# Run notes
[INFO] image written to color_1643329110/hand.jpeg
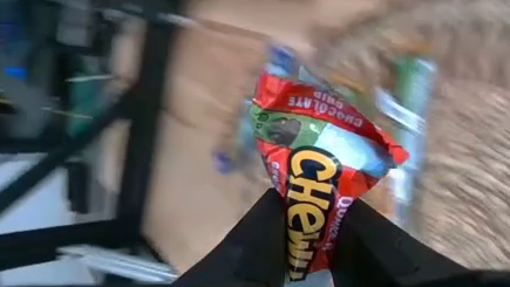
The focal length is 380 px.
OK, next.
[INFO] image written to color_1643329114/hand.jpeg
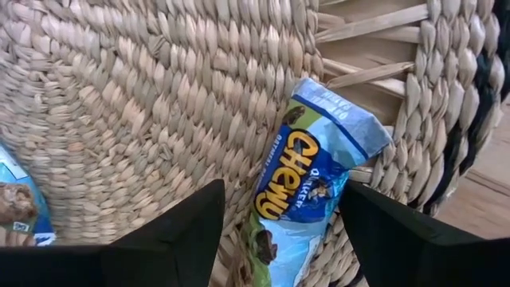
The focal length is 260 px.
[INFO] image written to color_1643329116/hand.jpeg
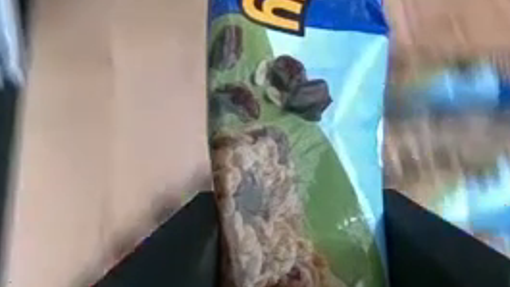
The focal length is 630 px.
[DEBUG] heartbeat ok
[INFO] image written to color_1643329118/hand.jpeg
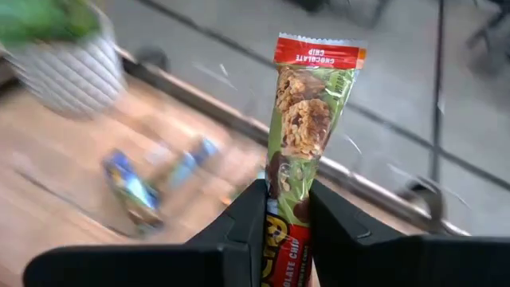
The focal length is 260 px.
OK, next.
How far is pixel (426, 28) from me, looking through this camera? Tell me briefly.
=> Close to 109.1 inches.
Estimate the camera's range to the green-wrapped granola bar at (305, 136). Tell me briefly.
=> 3.5 inches.
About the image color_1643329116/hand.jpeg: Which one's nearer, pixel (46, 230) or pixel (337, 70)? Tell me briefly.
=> Pixel (337, 70), I think.
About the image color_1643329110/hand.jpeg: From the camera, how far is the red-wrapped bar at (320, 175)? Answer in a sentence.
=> Its depth is about 3.5 inches.
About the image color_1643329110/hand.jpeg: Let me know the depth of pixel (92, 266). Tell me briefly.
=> Somewhere near 19.8 inches.
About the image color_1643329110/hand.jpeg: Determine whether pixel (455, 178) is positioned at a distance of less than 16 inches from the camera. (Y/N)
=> Y
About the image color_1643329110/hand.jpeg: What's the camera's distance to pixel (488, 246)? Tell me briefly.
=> Roughly 8.7 inches.
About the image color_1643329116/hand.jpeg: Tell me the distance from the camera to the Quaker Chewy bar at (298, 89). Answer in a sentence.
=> The camera is 3.6 inches from the Quaker Chewy bar at (298, 89).
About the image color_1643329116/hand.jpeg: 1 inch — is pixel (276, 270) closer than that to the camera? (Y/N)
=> N
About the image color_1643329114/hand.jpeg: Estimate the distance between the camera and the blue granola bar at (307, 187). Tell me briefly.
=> Somewhere near 3.6 inches.
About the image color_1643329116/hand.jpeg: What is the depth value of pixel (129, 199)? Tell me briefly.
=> Approximately 12.2 inches.
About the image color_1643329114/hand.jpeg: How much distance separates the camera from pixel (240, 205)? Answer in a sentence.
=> I'd estimate 4.9 inches.
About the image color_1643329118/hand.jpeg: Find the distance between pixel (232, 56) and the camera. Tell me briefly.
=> Maybe 77.2 inches.
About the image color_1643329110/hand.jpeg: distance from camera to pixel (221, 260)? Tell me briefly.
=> 2.6 inches, roughly.
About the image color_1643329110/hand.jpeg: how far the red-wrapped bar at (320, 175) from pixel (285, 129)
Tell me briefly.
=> ~0.5 inches
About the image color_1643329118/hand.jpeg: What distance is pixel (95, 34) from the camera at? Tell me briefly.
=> Looks like 14.3 inches.
